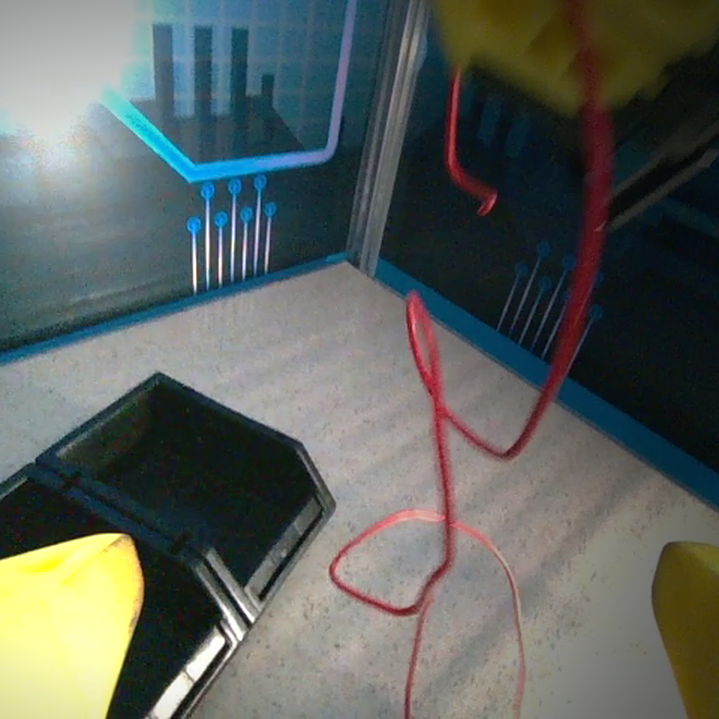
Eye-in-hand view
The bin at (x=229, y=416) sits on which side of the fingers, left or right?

Left

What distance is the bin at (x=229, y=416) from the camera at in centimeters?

46.1 cm

